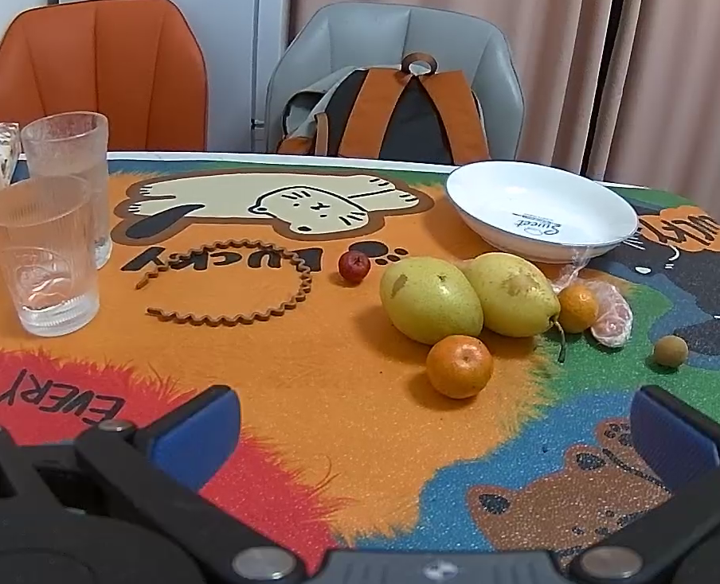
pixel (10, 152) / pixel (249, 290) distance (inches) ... 15.7
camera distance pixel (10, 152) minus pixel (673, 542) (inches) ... 21.9
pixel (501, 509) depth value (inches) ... 12.4
